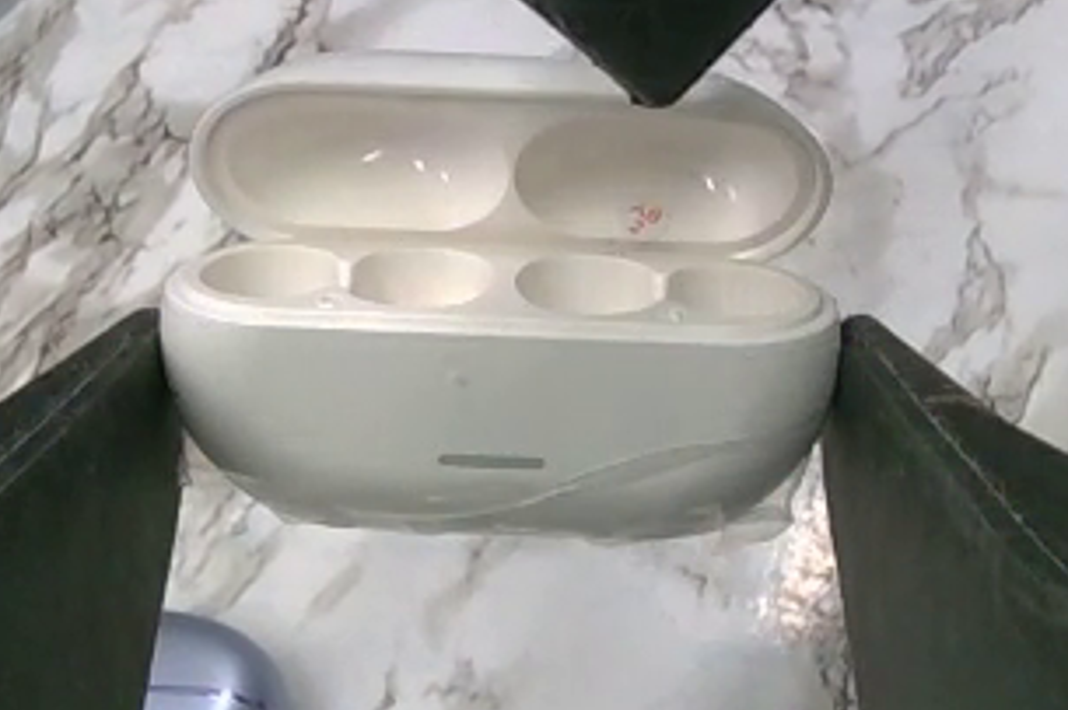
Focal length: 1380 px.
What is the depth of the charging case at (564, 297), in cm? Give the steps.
True size ≈ 6.4 cm
Edge pixels: (174, 283), (835, 308)
Size in pixels = sqrt((835 - 174)^2 + (308 - 283)^2) = 661 px
Depth = focal length * true size / size in pixels = 1380 * 6.4 / 661 = 13.4 cm
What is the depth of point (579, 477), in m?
0.130
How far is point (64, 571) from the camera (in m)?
0.110
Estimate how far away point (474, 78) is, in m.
0.145
